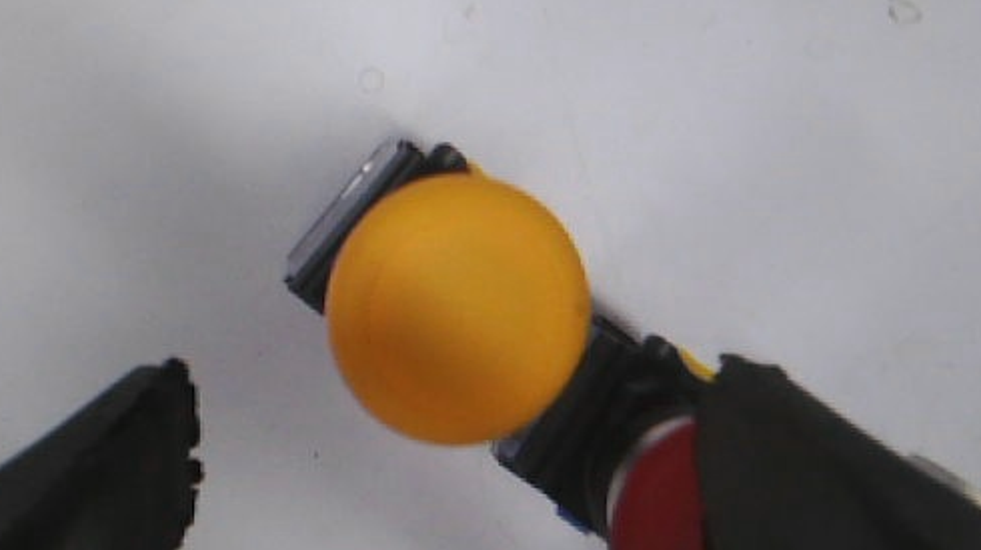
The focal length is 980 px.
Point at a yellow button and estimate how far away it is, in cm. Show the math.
Position in the image: (457, 297)
Edges: (362, 404), (551, 216)
Apparent size = sqrt((551 - 362)^2 + (404 - 216)^2) = 267 px
True size ≈ 3.8 cm
Depth = focal length * true size / apparent size = 980 * 3.8 / 267 = 13.9 cm
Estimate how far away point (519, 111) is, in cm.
21.8
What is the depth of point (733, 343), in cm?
23.3
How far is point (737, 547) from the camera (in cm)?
10.9
